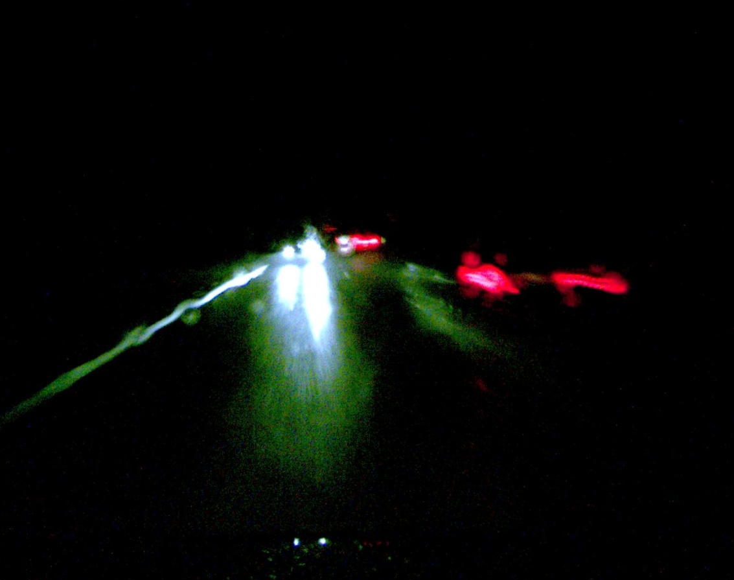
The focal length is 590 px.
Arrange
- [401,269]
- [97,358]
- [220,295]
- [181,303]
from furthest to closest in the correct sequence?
[401,269] > [220,295] > [181,303] > [97,358]

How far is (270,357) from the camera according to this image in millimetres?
8092

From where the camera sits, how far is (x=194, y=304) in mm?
13107

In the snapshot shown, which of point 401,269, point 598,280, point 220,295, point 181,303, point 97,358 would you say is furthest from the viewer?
point 401,269

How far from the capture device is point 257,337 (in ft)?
31.3

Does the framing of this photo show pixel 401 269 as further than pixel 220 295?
Yes

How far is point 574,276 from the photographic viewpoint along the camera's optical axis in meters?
6.57

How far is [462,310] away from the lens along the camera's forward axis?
8298 mm

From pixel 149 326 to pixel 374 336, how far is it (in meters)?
3.83

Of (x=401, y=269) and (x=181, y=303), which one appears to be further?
(x=401, y=269)

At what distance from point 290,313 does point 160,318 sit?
267cm

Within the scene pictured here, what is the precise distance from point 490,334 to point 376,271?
1742 cm

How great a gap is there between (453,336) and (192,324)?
4.92 metres

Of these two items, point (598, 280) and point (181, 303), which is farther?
point (181, 303)

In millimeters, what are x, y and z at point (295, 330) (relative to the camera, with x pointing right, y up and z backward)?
(-1236, -709, -10284)

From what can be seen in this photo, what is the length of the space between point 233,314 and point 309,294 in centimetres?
366

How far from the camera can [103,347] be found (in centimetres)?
774

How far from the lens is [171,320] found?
1098cm

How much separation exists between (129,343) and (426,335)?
4.59 meters

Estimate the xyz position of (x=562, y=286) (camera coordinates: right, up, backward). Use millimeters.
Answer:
(2061, 49, -6615)

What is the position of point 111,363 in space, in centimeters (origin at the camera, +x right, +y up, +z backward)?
(-334, -98, -747)

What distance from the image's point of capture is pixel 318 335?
31.9 feet

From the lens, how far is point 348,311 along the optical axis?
41.0 feet
